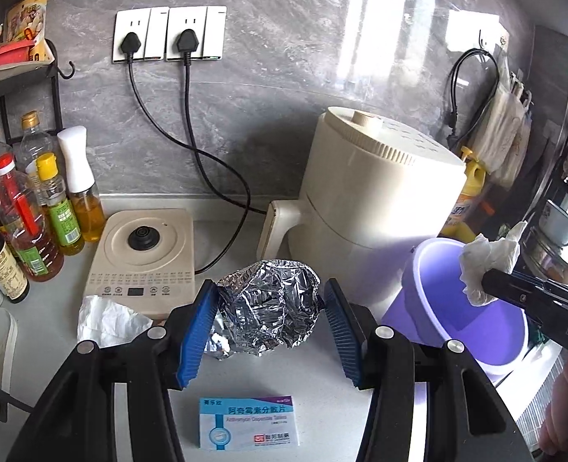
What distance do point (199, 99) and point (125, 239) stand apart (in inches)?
10.13

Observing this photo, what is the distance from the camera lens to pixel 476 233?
0.603m

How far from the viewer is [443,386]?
0.055 m

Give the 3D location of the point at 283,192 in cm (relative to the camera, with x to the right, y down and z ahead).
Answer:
(-0.1, -7.6, 49.0)

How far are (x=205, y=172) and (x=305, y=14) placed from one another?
32.1cm

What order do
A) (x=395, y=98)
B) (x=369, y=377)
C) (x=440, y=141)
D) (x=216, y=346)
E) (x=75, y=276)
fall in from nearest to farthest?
(x=369, y=377) → (x=216, y=346) → (x=75, y=276) → (x=395, y=98) → (x=440, y=141)

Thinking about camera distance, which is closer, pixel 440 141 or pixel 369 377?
pixel 369 377

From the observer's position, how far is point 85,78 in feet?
0.829

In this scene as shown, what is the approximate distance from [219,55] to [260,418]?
462mm

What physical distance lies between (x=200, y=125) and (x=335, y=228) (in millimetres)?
267

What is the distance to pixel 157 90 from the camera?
31.1 cm

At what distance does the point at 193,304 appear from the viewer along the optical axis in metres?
0.093

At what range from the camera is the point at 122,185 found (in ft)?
1.304

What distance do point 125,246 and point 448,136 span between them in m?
0.674

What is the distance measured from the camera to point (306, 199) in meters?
0.350

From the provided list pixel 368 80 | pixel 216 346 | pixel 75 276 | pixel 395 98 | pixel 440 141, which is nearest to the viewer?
pixel 216 346

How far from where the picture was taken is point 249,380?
0.867 ft

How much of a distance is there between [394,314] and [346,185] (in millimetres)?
157

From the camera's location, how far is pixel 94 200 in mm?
341

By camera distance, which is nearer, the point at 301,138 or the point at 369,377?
the point at 369,377

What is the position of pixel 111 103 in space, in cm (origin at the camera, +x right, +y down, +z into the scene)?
(-27.6, -20.3, 29.8)

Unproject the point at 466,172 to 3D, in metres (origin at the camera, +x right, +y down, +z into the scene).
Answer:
(0.437, -0.132, 0.475)

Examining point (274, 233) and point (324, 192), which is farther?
point (274, 233)
